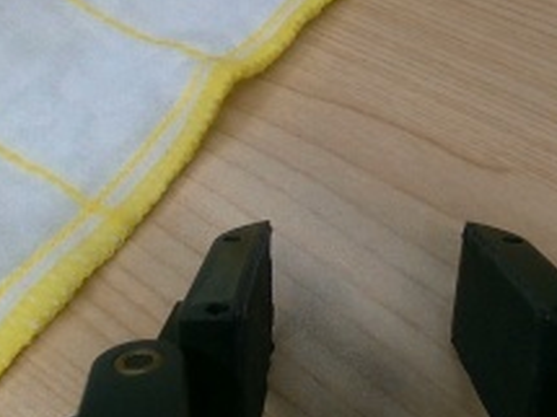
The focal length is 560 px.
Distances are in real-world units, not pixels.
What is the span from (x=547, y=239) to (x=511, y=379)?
0.173ft

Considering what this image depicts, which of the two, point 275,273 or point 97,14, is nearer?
point 275,273

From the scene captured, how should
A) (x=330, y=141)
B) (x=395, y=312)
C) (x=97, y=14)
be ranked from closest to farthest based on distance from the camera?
(x=395, y=312), (x=330, y=141), (x=97, y=14)

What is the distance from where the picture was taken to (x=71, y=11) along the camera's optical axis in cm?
16.1

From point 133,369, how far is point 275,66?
0.326 ft

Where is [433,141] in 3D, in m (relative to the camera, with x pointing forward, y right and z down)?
(0.131, 0.036, -0.016)

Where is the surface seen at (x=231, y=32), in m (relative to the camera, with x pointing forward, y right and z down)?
(0.155, -0.012, -0.047)

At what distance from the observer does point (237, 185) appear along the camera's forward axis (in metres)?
0.129

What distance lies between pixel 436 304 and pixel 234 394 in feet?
0.179

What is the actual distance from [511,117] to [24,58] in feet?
0.412

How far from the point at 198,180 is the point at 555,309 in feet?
0.279

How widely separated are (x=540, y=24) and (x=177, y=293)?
11.6 centimetres

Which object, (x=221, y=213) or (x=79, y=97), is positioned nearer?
(x=221, y=213)

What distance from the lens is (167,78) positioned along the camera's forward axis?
0.148 m

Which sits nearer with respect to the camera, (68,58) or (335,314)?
(335,314)

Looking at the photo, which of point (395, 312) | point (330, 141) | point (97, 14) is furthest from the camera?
point (97, 14)

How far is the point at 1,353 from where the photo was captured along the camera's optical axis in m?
0.112

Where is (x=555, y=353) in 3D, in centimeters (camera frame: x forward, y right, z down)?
(6.6, 3.4, 1.8)

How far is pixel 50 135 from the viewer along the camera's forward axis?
0.141 meters

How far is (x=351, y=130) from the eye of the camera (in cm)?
13.5

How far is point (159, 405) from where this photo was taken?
2.36 inches

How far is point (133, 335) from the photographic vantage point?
112 mm

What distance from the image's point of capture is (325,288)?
0.114 m
